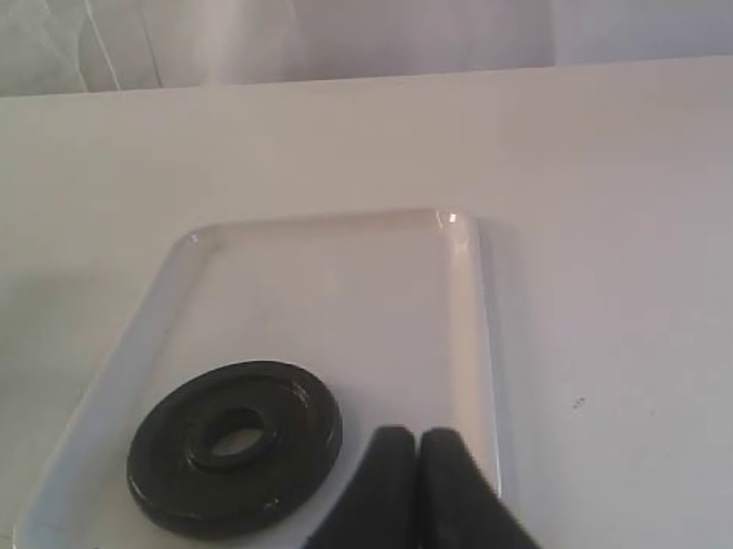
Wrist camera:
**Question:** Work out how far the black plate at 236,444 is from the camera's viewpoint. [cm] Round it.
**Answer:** 34 cm.

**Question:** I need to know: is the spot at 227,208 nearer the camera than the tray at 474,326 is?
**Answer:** No.

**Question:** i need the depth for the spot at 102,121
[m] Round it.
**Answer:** 0.67 m.

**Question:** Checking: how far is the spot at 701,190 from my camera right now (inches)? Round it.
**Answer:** 18 in.

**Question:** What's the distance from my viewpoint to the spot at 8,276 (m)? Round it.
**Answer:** 0.49 m.

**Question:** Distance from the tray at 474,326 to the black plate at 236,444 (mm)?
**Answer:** 129 mm.

